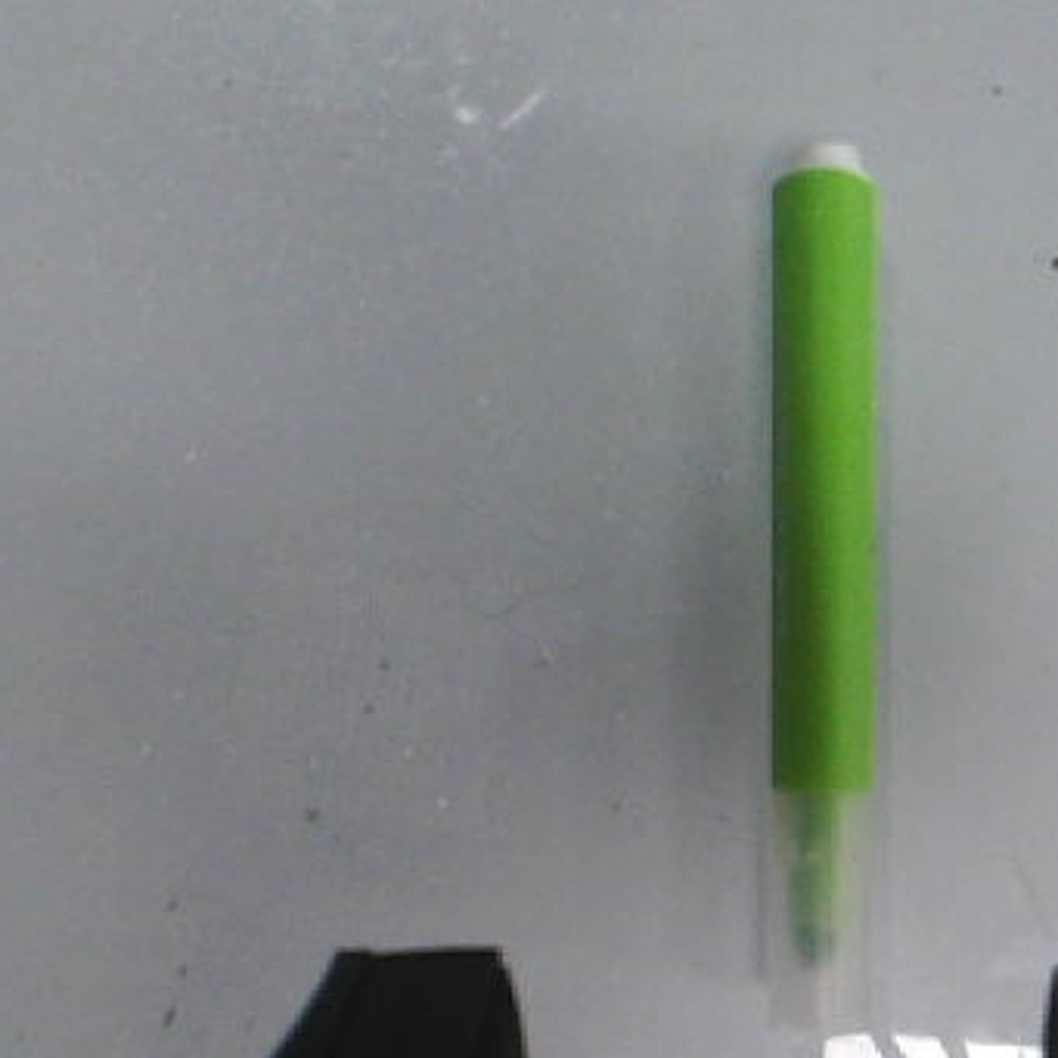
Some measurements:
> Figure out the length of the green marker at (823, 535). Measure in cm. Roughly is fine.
13 cm
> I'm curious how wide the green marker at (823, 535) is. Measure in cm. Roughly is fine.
2 cm
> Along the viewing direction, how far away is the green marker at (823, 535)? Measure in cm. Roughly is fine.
24 cm
